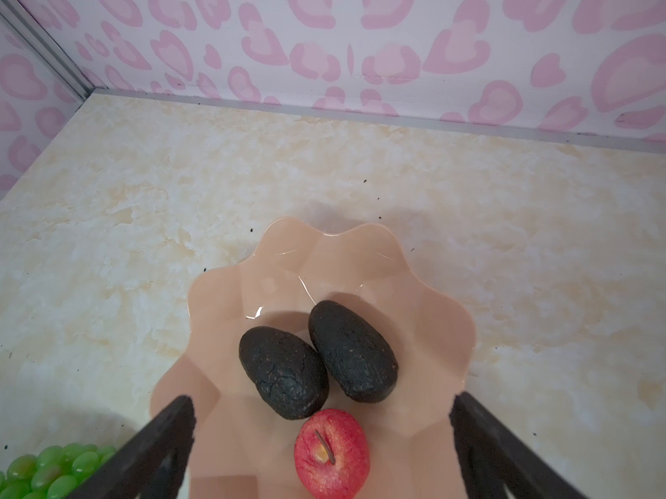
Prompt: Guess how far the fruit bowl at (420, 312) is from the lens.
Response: About 0.243 m.

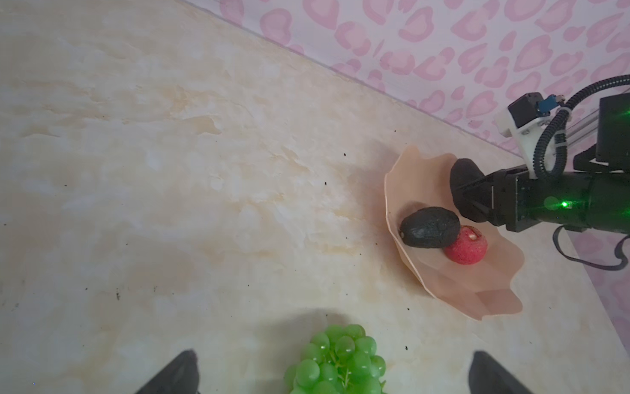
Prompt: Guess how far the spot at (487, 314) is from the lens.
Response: About 0.341 m.

